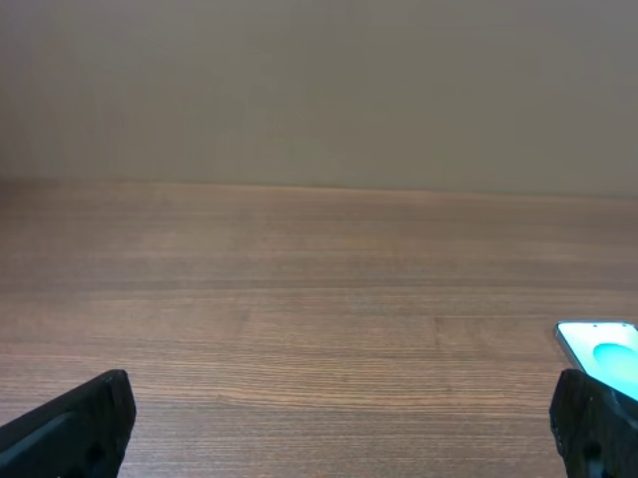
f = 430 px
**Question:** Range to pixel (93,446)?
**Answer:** 3 inches

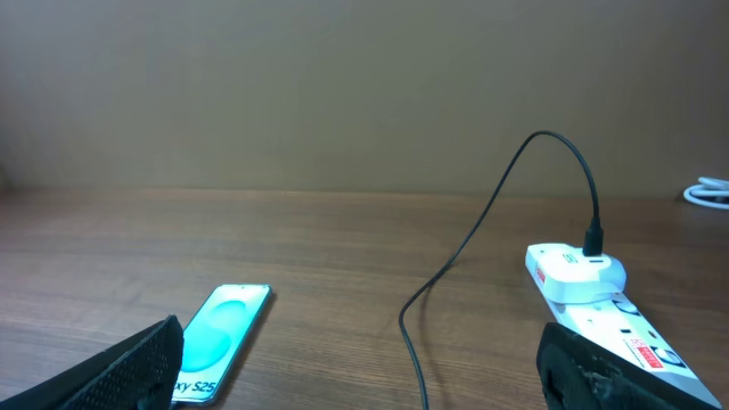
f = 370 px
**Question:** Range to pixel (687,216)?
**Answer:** 20 inches

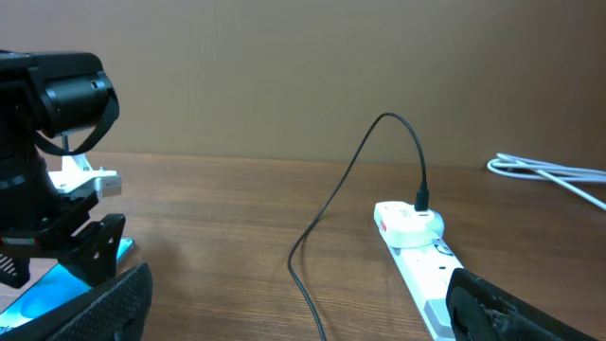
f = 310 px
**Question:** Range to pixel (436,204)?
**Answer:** 20 inches

